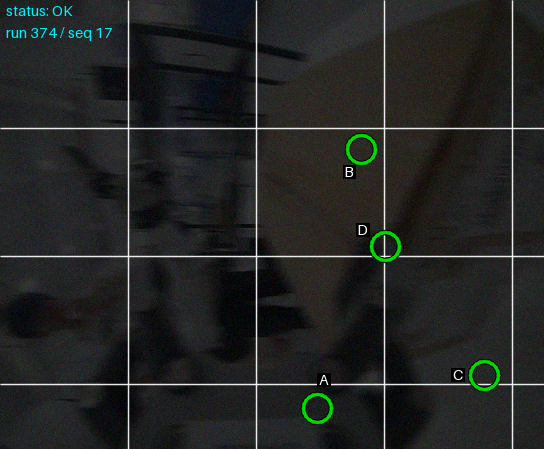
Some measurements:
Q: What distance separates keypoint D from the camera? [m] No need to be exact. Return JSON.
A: {"answer_m": 0.09}
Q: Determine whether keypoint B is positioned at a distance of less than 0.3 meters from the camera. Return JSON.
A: {"answer": true}
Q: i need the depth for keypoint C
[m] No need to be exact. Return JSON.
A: {"answer_m": 0.19}
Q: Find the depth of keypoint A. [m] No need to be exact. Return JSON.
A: {"answer_m": 0.05}
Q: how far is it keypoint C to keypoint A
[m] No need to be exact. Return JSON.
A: {"answer_m": 0.27}
